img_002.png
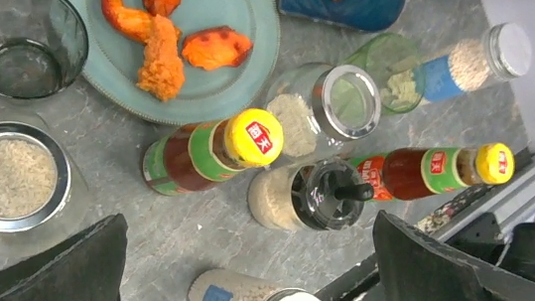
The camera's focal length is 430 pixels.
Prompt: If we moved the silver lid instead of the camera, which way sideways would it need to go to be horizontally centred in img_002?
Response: right

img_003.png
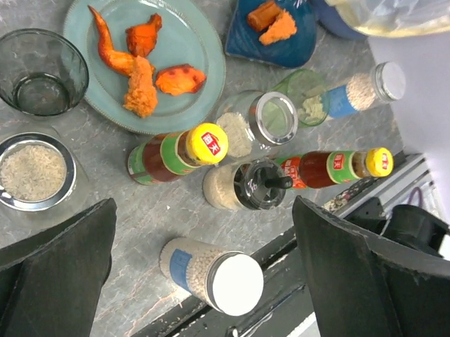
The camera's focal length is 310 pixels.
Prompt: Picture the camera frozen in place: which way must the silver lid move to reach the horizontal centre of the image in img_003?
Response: right

